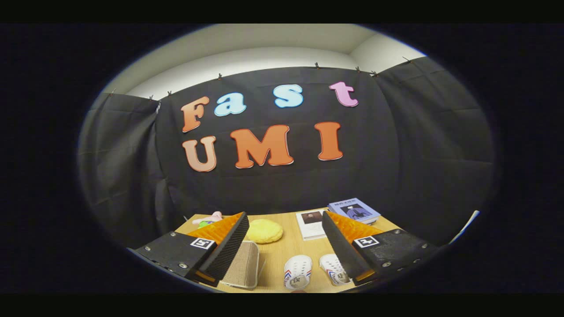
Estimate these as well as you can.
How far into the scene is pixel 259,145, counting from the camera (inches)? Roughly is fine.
Approximately 34 in

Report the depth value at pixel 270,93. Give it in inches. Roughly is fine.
Approximately 33 in

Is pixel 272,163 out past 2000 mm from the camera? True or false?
False

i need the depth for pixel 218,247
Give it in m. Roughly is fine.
Approximately 0.07 m

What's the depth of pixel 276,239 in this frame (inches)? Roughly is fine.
Approximately 20 in

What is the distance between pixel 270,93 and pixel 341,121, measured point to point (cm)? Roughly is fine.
Approximately 51 cm

